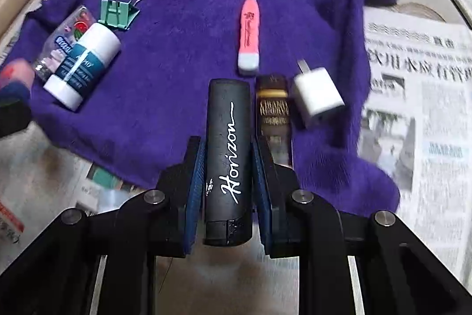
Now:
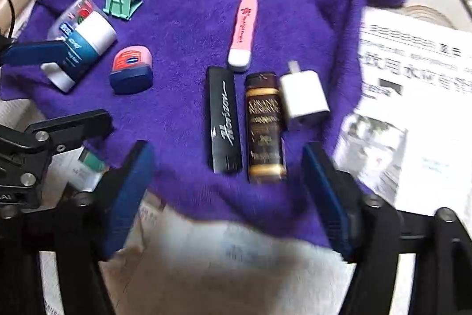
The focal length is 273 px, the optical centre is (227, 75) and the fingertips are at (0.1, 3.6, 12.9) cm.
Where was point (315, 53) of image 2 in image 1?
[321, 52]
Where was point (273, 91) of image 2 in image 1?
[282, 92]
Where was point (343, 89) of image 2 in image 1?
[356, 83]
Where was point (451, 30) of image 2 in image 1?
[442, 24]
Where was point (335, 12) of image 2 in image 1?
[336, 13]
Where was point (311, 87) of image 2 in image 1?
[326, 84]
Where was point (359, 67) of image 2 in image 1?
[365, 63]
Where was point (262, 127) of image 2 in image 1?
[272, 128]
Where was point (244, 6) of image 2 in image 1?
[246, 11]
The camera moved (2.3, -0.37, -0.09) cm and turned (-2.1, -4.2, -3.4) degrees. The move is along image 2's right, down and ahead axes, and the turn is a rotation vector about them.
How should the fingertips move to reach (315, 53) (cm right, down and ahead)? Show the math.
In image 1: (321, 52)
Lens distortion: small
With the camera's turn undone = (321, 52) rotated by (2.1, 4.2, 3.4) degrees = (346, 47)
Shift in x = 346 - 315 = 31 px
Pixels from centre = 346 - 227 = 119 px
Depth = (focal length * move right - pixels from centre * move ahead) / shift = (273 * 2.3 - 119 * (-0.09)) / 31 = (627.9 - (-10.71)) / 31 = 638.61 / 31 = 20.6 cm
Right of the camera: about 6.9 cm
Down from the camera: about -1.8 cm
Offset = (right, down, depth) - fingertips = (6.9, -1.8, 20.6) - (0.1, 3.6, 12.9) = (6.8, -5.4, 7.7) cm
Would closing now pinch that exact spot? no
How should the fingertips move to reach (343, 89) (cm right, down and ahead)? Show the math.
In image 1: (356, 83)
Lens distortion: too large to triangulate
Estimated depth: about 15.5 cm
Right of the camera: about 7.0 cm
Down from the camera: about 0.8 cm
Offset = (right, down, depth) - fingertips = (7.0, 0.8, 15.5) - (0.1, 3.6, 12.9) = (6.9, -2.8, 2.6) cm
Would closing now pinch that exact spot? no
